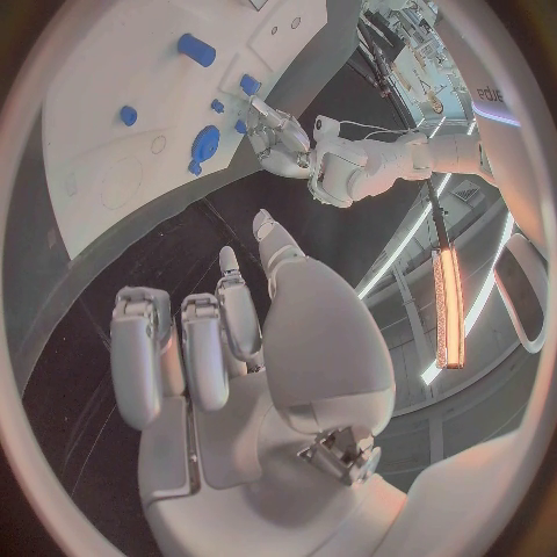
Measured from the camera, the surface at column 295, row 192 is 98 cm away.
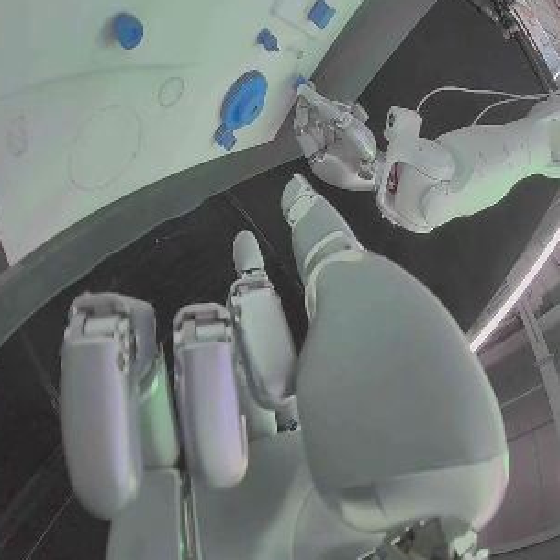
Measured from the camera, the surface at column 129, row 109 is 15 cm away.
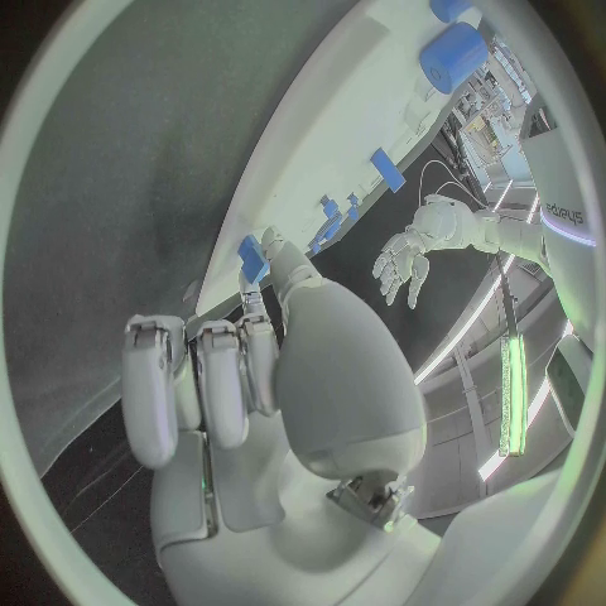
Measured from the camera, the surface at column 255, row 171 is 7 cm away.
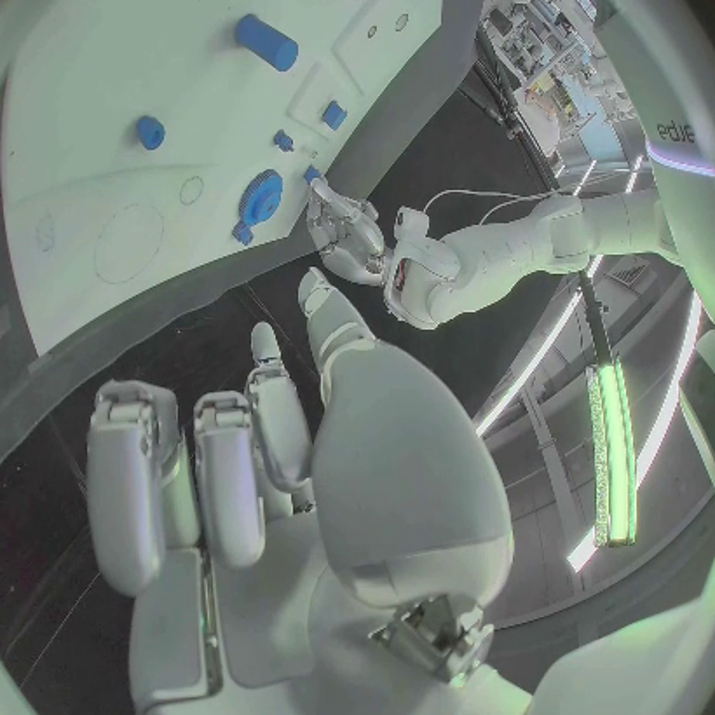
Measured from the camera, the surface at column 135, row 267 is 14 cm away.
